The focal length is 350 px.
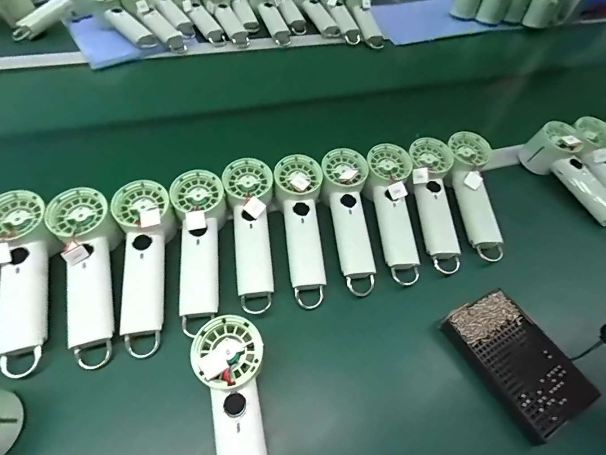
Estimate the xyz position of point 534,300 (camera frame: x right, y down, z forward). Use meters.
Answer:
(0.394, 0.124, 0.588)

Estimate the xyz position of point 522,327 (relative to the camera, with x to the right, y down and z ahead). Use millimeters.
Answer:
(251, 114, 394)

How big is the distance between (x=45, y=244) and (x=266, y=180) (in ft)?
0.87

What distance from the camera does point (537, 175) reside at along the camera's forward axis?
558 mm

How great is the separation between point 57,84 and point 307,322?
2.449ft

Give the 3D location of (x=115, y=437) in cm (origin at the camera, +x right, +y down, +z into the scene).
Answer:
(-18.4, 20.5, 33.8)

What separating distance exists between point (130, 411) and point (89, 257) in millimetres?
169

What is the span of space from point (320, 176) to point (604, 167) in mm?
428

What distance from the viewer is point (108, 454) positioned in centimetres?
33.0

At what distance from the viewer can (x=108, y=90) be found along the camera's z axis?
77.2cm

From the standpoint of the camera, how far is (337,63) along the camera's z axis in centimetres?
83.7

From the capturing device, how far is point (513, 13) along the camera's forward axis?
0.90 meters

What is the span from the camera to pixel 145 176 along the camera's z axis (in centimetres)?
92.9

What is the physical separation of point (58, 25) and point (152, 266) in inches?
25.49

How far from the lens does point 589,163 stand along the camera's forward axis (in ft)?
1.69

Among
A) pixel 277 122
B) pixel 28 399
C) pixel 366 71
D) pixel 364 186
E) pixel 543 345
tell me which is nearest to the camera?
pixel 28 399

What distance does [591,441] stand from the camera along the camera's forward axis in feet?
1.10

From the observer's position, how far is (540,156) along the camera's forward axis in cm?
53.2

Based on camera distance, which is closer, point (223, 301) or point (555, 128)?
point (223, 301)

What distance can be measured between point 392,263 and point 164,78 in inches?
25.83

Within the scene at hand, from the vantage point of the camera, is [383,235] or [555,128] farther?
[555,128]

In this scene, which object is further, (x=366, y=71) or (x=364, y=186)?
(x=366, y=71)

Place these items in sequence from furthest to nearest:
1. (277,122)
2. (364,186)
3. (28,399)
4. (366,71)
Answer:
(366,71) → (277,122) → (364,186) → (28,399)
